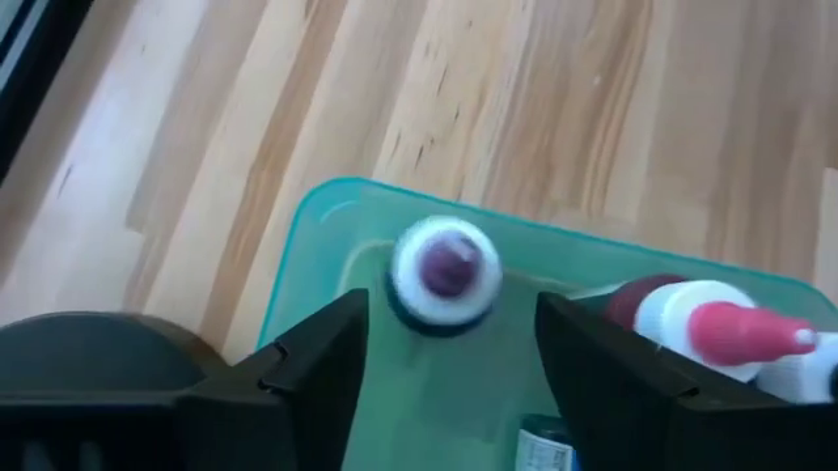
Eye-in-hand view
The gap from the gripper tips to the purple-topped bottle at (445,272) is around 5 centimetres.
